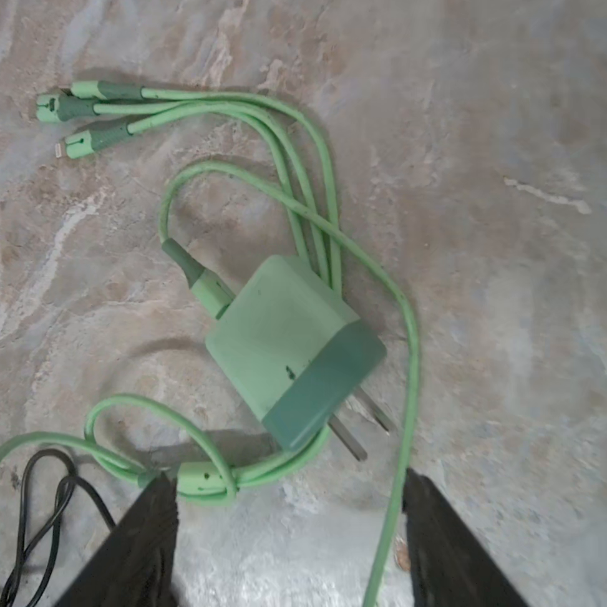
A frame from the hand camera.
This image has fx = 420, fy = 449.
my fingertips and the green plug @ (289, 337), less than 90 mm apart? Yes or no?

yes

